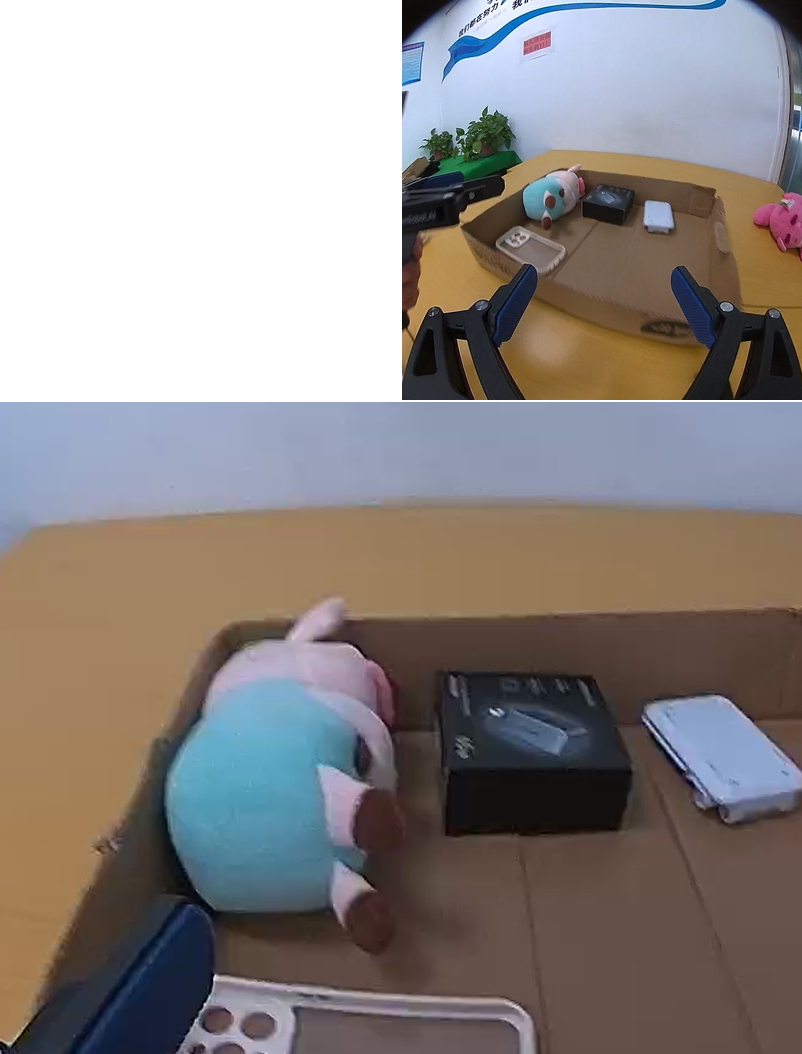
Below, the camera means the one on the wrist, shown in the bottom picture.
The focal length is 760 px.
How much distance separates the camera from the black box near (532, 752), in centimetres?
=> 39.3 centimetres
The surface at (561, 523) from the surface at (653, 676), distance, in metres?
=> 0.463 metres
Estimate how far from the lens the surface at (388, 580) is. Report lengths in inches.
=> 29.1 inches
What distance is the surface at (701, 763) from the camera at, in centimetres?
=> 40.8 centimetres
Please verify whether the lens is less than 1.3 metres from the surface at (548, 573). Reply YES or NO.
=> YES
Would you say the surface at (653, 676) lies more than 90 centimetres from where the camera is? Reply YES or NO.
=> NO
